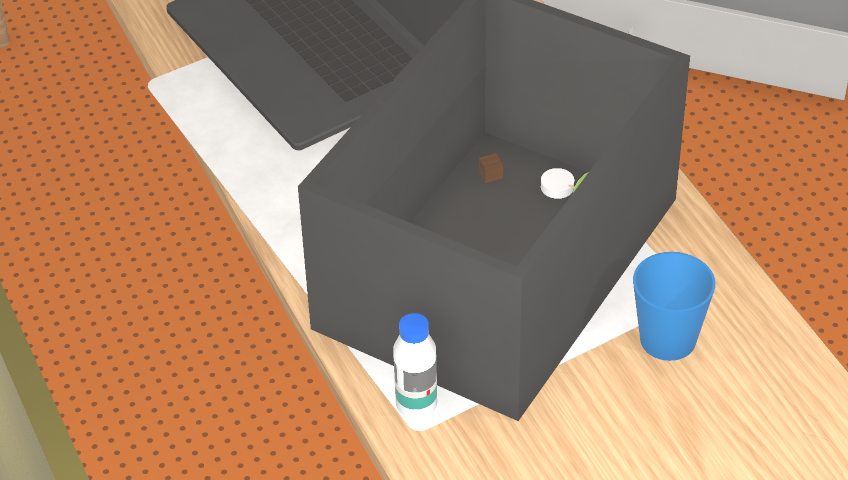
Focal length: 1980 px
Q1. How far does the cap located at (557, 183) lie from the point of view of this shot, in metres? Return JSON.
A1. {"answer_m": 2.31}

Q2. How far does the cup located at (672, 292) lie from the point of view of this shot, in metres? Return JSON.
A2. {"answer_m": 2.15}

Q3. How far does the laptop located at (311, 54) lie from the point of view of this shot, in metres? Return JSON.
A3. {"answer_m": 2.48}

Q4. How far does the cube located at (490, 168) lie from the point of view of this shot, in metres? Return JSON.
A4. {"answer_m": 2.31}

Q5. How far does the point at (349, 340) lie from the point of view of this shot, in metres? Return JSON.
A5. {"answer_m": 2.15}

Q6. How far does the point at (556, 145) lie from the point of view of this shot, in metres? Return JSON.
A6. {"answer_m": 2.34}

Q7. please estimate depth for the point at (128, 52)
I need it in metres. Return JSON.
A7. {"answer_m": 3.46}

